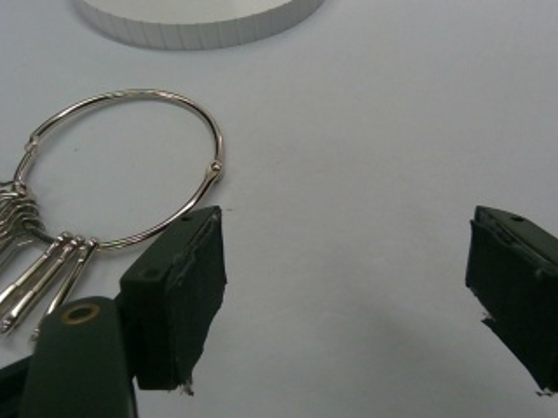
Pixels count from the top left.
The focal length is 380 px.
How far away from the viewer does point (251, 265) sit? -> 14.4 cm
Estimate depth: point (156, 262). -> 7.2 cm
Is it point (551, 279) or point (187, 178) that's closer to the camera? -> point (551, 279)
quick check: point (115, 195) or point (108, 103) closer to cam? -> point (115, 195)
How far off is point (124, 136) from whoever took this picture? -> 18.3 cm
